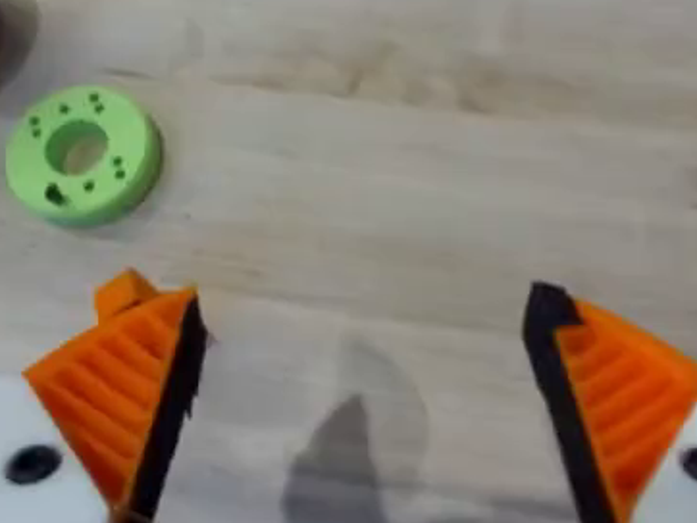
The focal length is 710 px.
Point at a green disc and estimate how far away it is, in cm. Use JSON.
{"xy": [85, 120], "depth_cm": 42.1}
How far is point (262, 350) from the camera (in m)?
0.39
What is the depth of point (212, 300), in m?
0.40
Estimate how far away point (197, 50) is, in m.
0.45
